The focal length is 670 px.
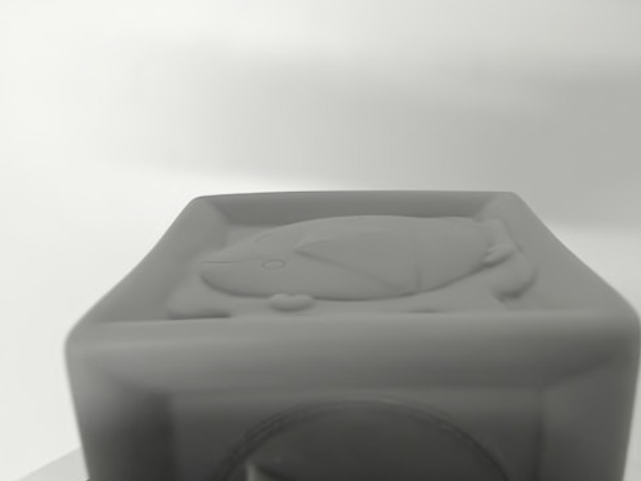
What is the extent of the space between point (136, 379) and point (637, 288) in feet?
0.818

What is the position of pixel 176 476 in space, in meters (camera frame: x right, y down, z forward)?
(-0.013, 0.022, 0.063)

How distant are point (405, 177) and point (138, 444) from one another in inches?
8.13

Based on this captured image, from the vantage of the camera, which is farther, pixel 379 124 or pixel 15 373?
pixel 15 373

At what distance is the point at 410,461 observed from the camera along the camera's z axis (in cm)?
6.2

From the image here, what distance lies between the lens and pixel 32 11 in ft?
0.826

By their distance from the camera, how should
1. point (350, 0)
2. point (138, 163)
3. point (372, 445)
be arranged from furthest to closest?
point (138, 163)
point (350, 0)
point (372, 445)

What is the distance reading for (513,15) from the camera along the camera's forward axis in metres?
0.237

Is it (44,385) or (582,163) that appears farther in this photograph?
(44,385)

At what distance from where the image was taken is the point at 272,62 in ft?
0.820

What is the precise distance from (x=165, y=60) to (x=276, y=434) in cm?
21.6

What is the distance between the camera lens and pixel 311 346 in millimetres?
59

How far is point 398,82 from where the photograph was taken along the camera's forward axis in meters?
0.248

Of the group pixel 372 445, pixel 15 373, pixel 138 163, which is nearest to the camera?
pixel 372 445

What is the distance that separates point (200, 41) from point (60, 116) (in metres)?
0.062

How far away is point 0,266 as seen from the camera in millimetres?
282

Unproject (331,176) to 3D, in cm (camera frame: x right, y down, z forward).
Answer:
(0.4, -2.5, 26.0)

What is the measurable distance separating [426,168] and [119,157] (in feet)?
0.389

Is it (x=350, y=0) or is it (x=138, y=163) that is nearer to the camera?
(x=350, y=0)

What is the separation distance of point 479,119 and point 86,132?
5.89 inches

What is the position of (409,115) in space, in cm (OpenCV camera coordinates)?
(3.4, -4.7, 25.1)

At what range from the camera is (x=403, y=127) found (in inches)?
9.95

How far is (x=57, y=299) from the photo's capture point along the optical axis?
28.4 cm
